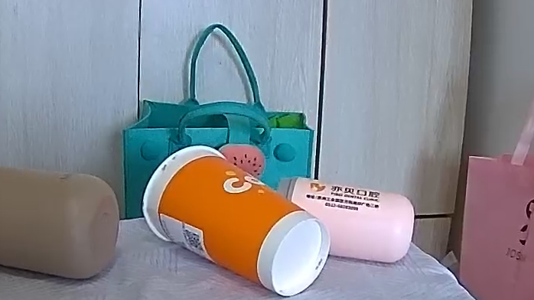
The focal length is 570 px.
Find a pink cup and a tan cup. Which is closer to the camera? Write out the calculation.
Pink cup: pixel (350, 218), depth ≈ 44.4 cm
Tan cup: pixel (38, 222), depth ≈ 37.3 cm
Depths: 37.3 < 44.4
Answer: tan cup
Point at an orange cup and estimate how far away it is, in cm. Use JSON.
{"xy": [235, 229], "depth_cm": 39.6}
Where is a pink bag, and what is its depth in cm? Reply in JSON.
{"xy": [529, 245], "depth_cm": 85.0}
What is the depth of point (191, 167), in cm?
44.4
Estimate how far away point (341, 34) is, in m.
1.06
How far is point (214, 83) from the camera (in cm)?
102.6
